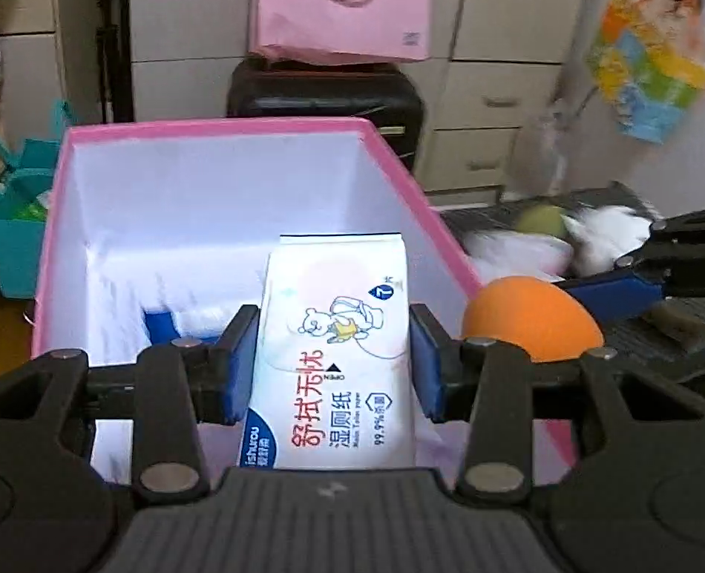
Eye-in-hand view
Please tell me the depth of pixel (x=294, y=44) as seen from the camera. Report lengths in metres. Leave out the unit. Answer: 0.883
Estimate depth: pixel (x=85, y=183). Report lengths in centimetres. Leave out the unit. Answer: 33.1
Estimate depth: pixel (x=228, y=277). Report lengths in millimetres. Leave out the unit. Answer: 389
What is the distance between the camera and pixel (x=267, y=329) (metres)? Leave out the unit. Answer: 0.147
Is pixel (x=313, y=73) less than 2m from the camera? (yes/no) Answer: Yes.
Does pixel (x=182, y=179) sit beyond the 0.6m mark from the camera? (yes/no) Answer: No.
